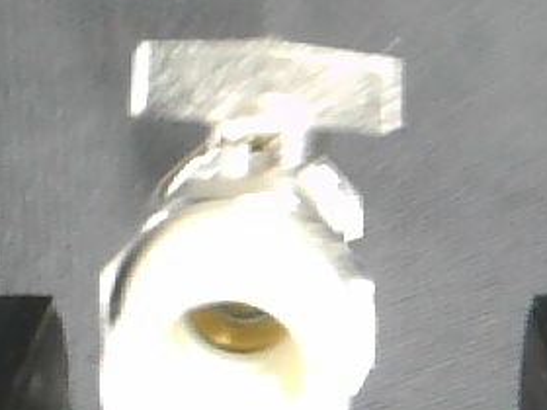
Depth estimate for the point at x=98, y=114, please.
224 millimeters or so.

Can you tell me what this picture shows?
A shiny metal valve with a flat handle and a round opening sits on a plain grey surface, with dark gripper tips at the lower left and right edges.

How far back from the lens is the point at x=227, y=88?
The depth is 173 millimeters.

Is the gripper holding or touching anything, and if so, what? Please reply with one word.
Nothing

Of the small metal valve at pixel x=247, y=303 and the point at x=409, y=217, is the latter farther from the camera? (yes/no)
yes

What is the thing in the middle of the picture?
It is a metal valve with a flat handle on top.

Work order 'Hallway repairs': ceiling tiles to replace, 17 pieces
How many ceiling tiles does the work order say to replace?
The work order says to replace 17 pieces.

